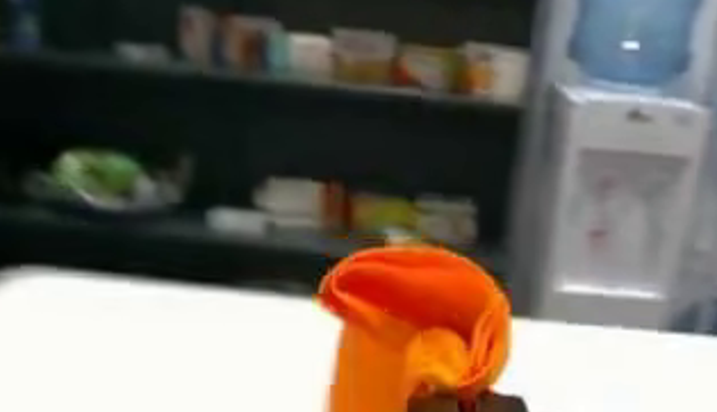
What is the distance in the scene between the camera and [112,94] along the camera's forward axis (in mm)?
1999

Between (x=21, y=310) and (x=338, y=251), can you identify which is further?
(x=338, y=251)

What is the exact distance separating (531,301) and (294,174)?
707mm

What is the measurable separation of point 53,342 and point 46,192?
4.460 feet

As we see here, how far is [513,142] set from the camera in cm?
190.0

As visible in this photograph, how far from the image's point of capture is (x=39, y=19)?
6.556ft

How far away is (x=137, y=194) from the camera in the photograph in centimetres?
177.0

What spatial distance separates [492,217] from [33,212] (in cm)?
113.4

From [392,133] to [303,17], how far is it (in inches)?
14.43

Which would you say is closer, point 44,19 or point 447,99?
point 447,99

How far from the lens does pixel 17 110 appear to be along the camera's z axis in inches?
80.28

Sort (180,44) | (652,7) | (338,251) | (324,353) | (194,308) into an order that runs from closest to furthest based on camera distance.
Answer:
(324,353) < (194,308) < (652,7) < (338,251) < (180,44)

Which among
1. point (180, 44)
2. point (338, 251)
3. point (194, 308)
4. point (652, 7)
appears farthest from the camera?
point (180, 44)

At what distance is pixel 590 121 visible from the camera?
151.3cm

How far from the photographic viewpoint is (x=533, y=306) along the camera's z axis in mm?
1711

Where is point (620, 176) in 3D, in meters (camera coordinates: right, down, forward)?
(0.562, -0.063, 1.559)

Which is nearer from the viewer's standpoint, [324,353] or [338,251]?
[324,353]

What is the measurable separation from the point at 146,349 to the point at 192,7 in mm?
1464

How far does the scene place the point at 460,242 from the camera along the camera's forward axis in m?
1.865

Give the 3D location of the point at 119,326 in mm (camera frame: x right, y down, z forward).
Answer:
(-188, 96, 611)

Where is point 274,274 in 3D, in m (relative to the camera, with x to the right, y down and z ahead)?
(-0.221, 0.185, 2.043)

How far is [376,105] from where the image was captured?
6.324 feet

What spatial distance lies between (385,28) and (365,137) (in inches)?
11.05
